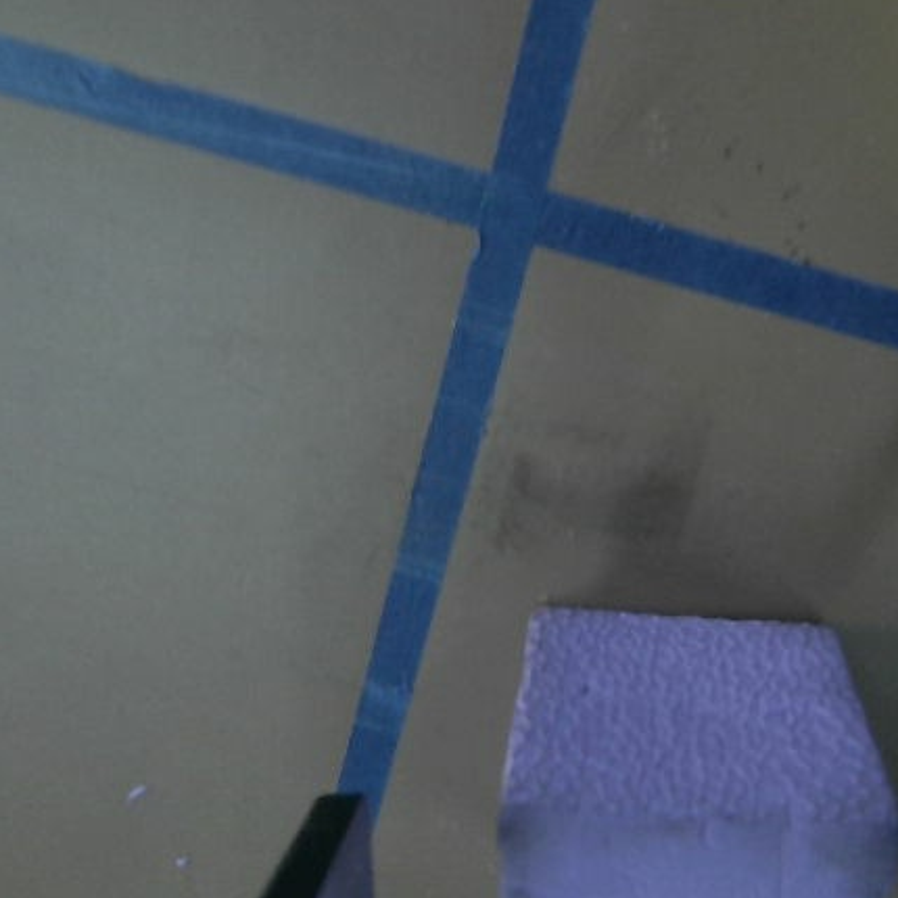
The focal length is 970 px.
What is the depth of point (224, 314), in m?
0.18
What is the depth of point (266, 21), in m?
0.16
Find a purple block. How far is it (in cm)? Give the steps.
Pixel: (698, 798)
Endpoints: (506, 780), (884, 780)
Span in the image = 884 - 506 = 378 px
Real span ≈ 5.6 cm
Distance = focal length × real span / span in the image = 970 × 5.6 / 378 = 14.4 cm
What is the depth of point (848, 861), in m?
0.14
